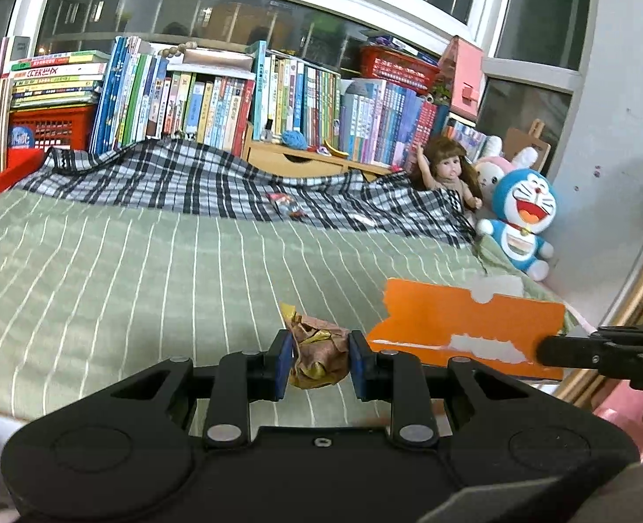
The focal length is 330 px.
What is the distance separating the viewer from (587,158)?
56.4 centimetres

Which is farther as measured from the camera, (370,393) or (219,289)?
(219,289)

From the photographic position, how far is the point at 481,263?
631 millimetres

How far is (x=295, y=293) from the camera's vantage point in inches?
14.87

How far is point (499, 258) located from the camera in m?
0.630

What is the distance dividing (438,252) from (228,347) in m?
0.455

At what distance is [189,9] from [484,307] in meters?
1.023

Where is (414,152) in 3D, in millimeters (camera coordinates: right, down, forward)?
(255, -300, 851)

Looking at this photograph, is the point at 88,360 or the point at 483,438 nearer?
the point at 483,438

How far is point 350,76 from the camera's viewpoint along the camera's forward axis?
82.5 centimetres

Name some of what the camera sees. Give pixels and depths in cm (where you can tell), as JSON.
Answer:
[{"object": "green striped bed", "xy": [149, 281], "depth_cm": 31.6}, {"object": "tripod leg", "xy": [632, 307]}, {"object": "white scrap", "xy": [362, 219], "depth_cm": 63.4}, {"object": "wooden drawer box", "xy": [294, 157], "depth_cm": 74.2}, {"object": "small colourful wrapper", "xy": [286, 204], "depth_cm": 61.4}, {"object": "plaid blanket", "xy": [184, 184], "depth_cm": 56.9}]

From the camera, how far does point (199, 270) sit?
0.359 meters

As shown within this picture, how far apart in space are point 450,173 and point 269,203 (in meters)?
0.454

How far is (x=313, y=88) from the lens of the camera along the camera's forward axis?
2.392ft

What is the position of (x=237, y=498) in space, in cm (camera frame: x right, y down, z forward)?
(-1.3, 3.8, 4.1)

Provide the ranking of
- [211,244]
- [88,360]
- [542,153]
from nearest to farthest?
[88,360], [211,244], [542,153]

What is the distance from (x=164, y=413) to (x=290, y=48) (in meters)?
1.034

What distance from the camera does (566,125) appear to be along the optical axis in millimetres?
618
